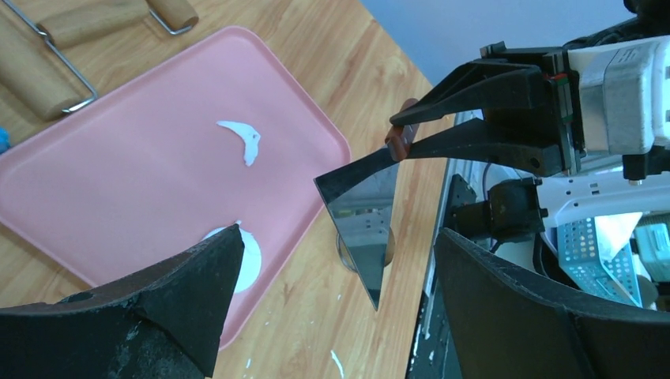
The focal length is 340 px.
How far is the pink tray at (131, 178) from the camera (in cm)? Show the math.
Actual span ~ 22.6 cm
Edge pixels: (91, 105), (297, 243)
Apparent span = sqrt((297 - 91)**2 + (243 - 105)**2) = 248 px
Distance = focal length * actual span / apparent span = 340 * 22.6 / 248 = 31.0 cm
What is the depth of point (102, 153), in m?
0.282
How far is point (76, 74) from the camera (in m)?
0.284
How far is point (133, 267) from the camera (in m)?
0.275
